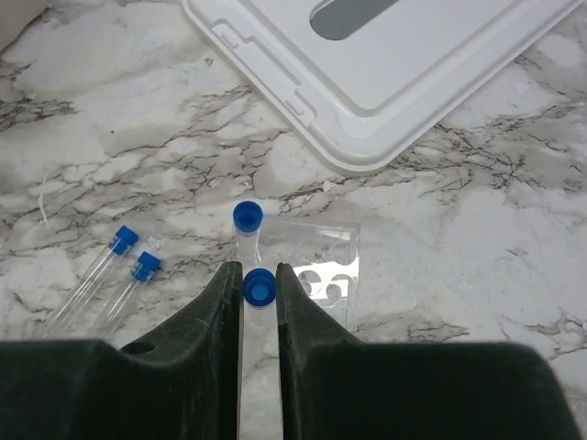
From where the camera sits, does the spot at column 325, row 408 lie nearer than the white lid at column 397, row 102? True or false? true
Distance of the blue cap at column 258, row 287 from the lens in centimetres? 13.2
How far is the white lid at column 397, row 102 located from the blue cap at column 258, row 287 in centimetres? 21.0
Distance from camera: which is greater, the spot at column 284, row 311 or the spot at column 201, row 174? spot at column 201, row 174
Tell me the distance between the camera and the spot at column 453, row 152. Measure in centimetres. 29.5
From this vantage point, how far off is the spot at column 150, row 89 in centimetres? 29.0
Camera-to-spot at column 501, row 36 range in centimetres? 31.4
